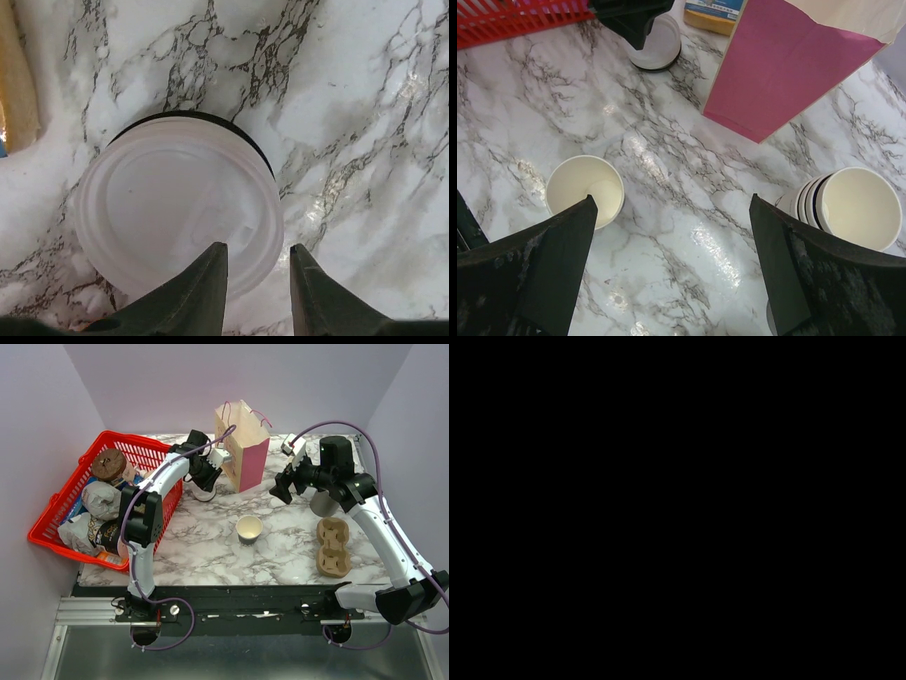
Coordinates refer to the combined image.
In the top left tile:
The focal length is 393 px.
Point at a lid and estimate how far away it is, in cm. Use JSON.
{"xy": [180, 204], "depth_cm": 17.5}
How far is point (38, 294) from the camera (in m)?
0.234
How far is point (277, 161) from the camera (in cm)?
21.7
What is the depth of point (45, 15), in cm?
18.4
